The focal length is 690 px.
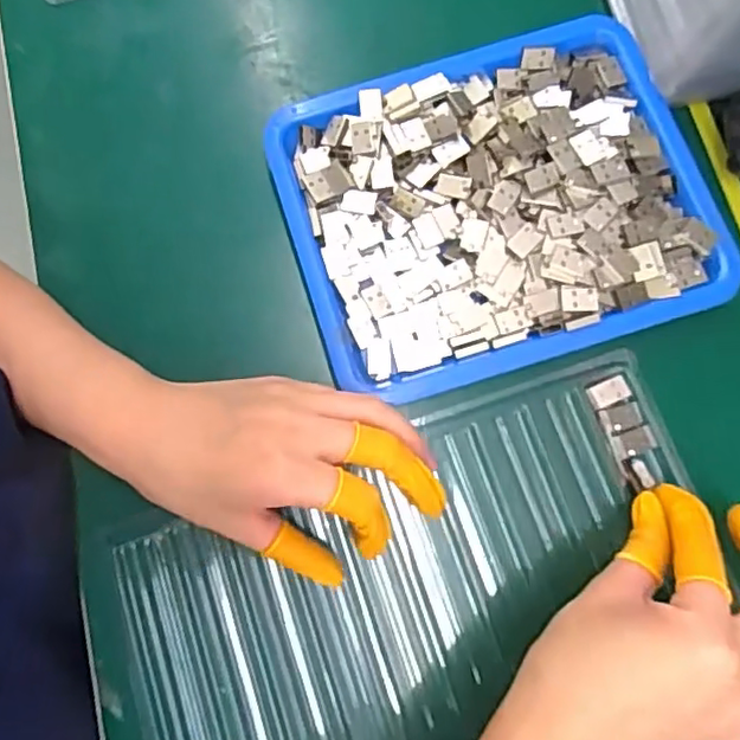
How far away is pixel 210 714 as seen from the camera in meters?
0.367

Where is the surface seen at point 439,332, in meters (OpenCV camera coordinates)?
(0.036, -0.023, 0.378)

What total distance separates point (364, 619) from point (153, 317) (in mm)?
198

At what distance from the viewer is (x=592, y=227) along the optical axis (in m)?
0.368

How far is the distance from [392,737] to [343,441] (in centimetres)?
15.0

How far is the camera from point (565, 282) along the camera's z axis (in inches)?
14.55

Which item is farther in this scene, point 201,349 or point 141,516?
point 201,349

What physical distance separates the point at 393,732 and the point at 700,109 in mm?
366

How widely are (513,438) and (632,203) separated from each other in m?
0.138

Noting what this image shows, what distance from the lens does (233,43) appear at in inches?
15.59

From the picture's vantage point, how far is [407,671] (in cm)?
37.5

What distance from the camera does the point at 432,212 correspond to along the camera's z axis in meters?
0.380

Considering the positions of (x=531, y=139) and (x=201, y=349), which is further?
(x=201, y=349)

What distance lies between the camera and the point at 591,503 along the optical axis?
0.381 meters

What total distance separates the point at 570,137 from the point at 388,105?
99 millimetres

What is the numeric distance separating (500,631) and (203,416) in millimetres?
181

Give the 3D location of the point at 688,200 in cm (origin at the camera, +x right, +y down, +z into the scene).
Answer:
(17.1, -9.5, 38.3)

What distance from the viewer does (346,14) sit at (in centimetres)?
40.9

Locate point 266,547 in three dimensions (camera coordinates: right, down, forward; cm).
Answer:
(-5.0, 7.9, 33.7)

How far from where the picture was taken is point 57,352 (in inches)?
13.03
